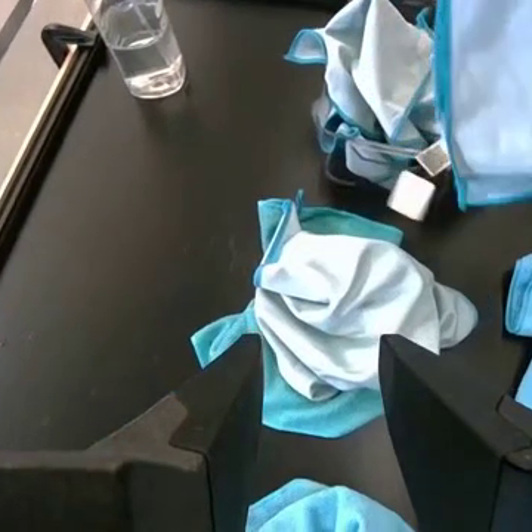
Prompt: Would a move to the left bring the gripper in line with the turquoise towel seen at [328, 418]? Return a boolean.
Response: false

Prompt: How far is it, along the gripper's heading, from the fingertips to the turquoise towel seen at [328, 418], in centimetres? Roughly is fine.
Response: That'd be 28 centimetres.

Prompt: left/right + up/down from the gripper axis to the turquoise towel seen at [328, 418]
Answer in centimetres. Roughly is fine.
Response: It's 4 centimetres to the right and 23 centimetres down.

